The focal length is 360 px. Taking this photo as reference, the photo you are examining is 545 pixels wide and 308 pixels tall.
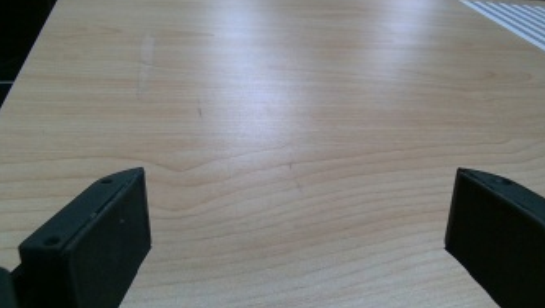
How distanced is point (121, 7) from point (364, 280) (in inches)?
11.79

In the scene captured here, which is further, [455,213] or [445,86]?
[445,86]

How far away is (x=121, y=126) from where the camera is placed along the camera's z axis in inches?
7.61

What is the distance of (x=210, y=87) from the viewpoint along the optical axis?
237mm

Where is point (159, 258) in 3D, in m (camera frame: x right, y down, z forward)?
(-0.045, 0.041, 0.138)

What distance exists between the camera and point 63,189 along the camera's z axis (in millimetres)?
155

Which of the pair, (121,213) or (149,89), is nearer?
(121,213)

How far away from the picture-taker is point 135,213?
0.291ft

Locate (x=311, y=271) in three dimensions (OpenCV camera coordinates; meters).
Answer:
(0.016, 0.048, 0.144)

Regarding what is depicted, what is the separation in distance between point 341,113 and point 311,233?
104 millimetres

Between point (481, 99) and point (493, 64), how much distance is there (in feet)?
0.282

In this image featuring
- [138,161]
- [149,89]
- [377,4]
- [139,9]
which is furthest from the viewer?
[377,4]

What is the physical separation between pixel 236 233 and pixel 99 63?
0.536 feet

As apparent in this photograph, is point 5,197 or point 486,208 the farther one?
point 5,197

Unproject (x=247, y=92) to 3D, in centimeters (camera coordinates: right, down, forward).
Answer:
(-1.7, -4.1, 23.9)

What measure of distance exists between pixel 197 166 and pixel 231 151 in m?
0.022

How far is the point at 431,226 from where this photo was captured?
0.567 ft

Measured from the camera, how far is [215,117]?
21.3 centimetres

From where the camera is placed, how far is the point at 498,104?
28.3 centimetres

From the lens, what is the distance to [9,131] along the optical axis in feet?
0.580

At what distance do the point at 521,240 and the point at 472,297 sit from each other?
0.090 metres

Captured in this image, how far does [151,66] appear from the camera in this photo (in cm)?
24.5

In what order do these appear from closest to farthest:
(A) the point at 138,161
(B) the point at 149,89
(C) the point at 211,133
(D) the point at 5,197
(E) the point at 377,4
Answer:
(D) the point at 5,197, (A) the point at 138,161, (C) the point at 211,133, (B) the point at 149,89, (E) the point at 377,4
